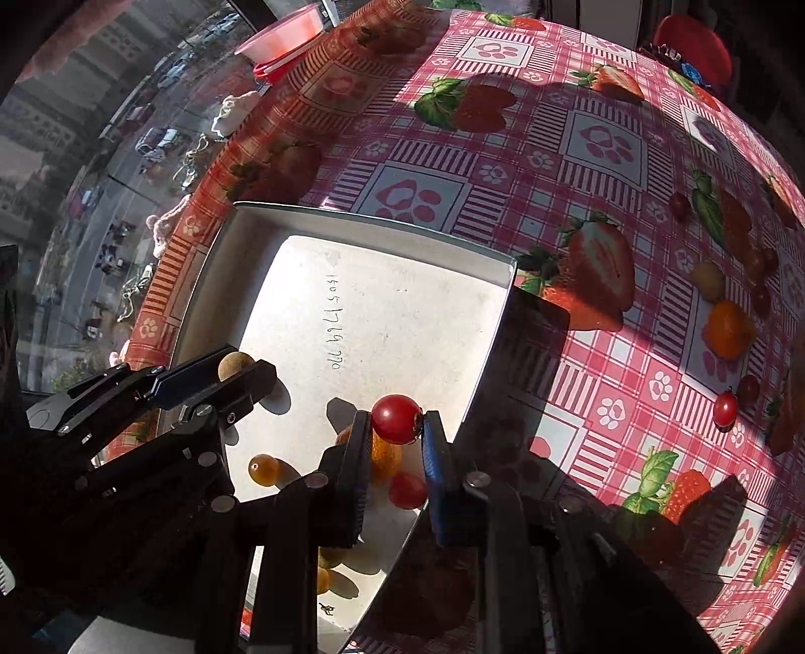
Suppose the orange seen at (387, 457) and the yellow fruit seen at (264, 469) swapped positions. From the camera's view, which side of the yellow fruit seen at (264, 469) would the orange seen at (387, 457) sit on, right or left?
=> left
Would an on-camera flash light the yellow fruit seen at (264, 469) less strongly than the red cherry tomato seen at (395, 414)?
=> yes
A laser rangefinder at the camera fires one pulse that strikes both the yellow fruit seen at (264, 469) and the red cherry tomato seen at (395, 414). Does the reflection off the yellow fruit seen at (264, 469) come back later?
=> yes
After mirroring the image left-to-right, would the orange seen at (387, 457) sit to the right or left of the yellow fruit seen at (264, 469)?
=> left
